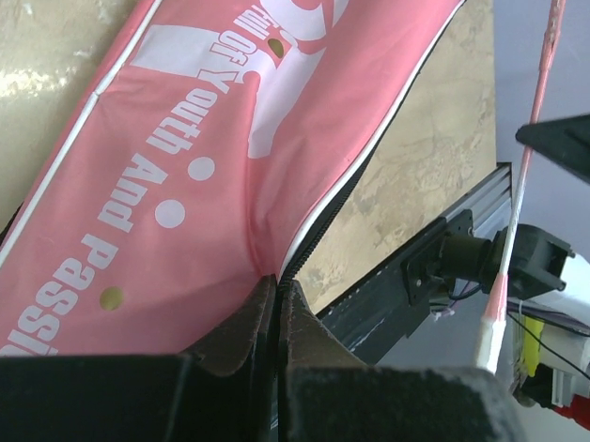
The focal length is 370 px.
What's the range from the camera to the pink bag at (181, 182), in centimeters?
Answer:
Its depth is about 16.9 centimeters.
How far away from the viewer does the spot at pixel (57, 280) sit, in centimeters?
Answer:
Maybe 16.6 centimeters.
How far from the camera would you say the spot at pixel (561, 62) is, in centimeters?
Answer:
The depth is 57.3 centimeters.
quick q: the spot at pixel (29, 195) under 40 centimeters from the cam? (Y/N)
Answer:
Y
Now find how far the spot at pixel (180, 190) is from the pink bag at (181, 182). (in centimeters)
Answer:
0.4 centimeters
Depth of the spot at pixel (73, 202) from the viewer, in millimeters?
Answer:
Maybe 182 millimeters.
